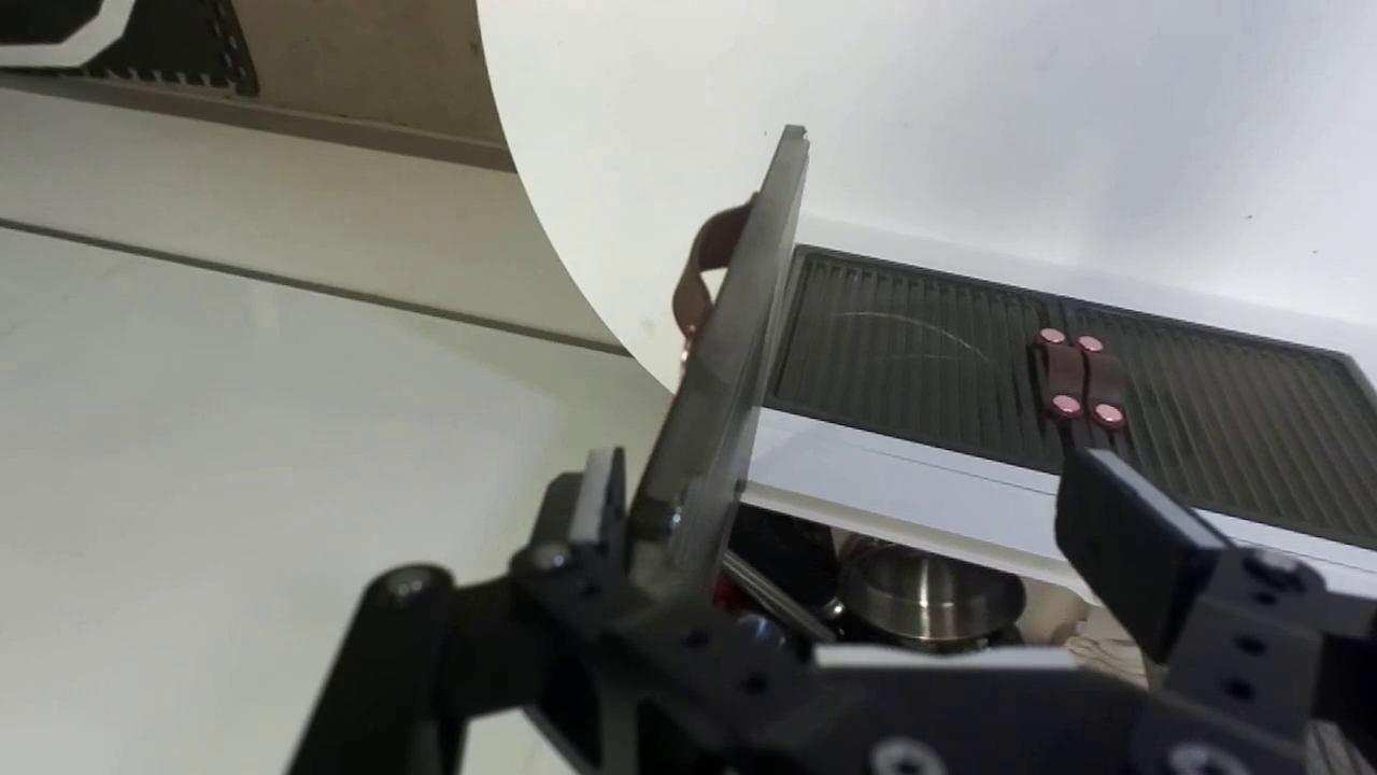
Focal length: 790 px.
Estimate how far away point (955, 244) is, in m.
0.636
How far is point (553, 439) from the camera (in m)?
0.953
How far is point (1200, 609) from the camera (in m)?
0.097
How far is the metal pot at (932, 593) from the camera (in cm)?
44.7
